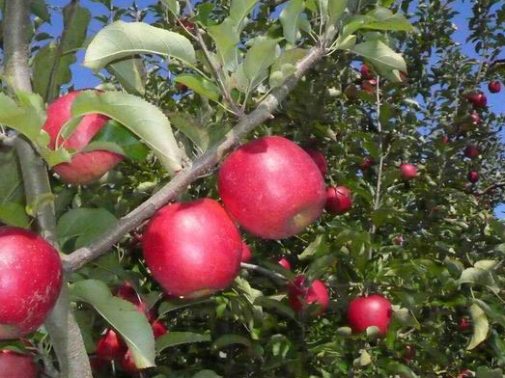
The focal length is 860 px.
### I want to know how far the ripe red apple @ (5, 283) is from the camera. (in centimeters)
I'd estimate 61.8 centimeters.

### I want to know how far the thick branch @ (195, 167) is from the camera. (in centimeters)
I'd estimate 63.2 centimeters.

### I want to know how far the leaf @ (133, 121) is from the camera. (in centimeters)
I'd estimate 60.0 centimeters.

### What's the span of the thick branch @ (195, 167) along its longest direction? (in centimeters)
Roughly 24.8 centimeters.

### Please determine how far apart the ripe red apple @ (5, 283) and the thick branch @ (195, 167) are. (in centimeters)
~16.2 centimeters

